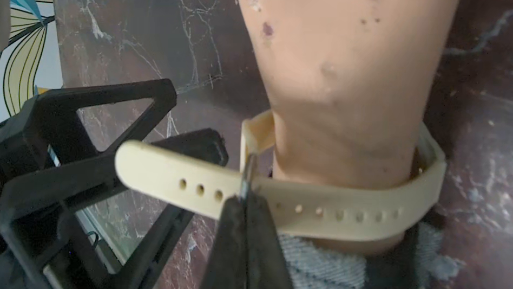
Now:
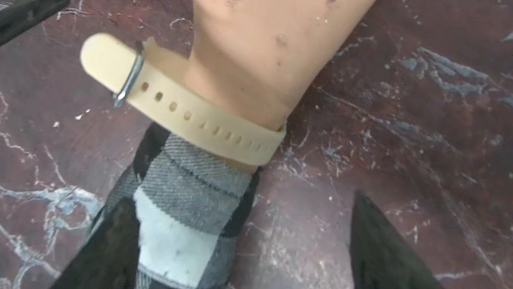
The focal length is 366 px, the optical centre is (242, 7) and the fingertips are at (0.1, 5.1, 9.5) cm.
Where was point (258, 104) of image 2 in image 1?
[336, 161]
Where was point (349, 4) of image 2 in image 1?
out of view
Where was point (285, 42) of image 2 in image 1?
[333, 70]
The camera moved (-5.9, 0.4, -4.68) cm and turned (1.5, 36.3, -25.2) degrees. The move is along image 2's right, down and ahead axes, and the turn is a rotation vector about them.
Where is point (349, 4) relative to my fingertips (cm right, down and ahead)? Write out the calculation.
Match in image 1: out of view, so can't triangulate
Depth ≈ 14.5 cm
Right of the camera = (x - centre x) * depth / focal length = (349 - 242) * 14.5 / 366 = 4.2 cm
Down from the camera = (y - centre y) * depth / focal length = (4 - 7) * 14.5 / 366 = -0.1 cm
Offset = (right, down, depth) - fingertips = (4.2, -0.1, 14.5) - (0.1, 5.1, 9.5) = (4.1, -5.2, 5.0) cm
Between the fingers? no
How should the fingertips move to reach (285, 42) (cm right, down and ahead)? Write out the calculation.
Match in image 1: (333, 70)
Lens distortion: small
With the camera's turn undone = (333, 70) rotated by (-1.5, -36.3, 25.2) degrees = (57, 66)
Shift in x = 57 - 285 = -228 px
Pixels from centre = 57 - 242 = -185 px
Depth = (focal length * move right - pixels from centre * move ahead) / shift = (366 * (-5.9) - (-185) * (-4.68)) / (-228) = (-2159.4 - 865.8) / (-228) = -3025.2 / (-228) = 13.3 cm
Right of the camera = (x - centre x) * depth / focal length = (285 - 242) * 13.3 / 366 = 1.6 cm
Down from the camera = (y - centre y) * depth / focal length = (42 - 7) * 13.3 / 366 = 1.3 cm
Offset = (right, down, depth) - fingertips = (1.6, 1.3, 13.3) - (0.1, 5.1, 9.5) = (1.5, -3.8, 3.8) cm
Between the fingers? no
